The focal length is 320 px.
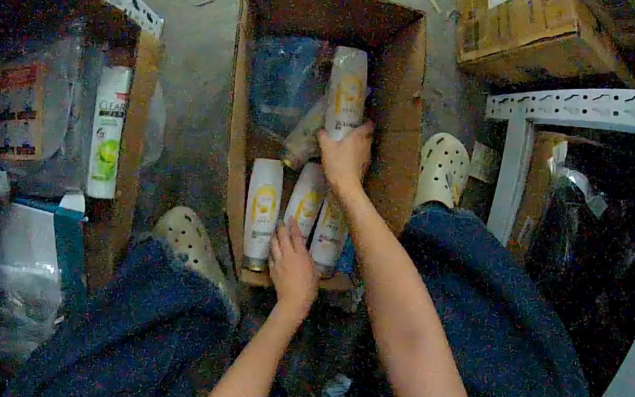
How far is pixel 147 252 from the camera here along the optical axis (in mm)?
407

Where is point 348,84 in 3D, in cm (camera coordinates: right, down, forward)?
(4.7, -16.3, 43.9)

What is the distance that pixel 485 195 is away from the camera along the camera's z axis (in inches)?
20.91

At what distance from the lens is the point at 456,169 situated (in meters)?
0.524

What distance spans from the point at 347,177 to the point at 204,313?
11.43 inches

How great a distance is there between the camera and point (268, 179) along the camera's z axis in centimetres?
50.4

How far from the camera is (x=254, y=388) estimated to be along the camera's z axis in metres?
0.291

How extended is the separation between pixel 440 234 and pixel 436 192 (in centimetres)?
8.6

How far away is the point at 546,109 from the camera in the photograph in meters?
0.394

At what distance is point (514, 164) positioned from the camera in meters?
0.475

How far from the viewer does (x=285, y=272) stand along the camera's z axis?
440 millimetres

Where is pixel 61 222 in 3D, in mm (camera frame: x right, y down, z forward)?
(-324, 17, 312)

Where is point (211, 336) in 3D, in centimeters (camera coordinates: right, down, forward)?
(-15.9, 20.7, 43.2)

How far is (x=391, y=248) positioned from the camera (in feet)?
1.015
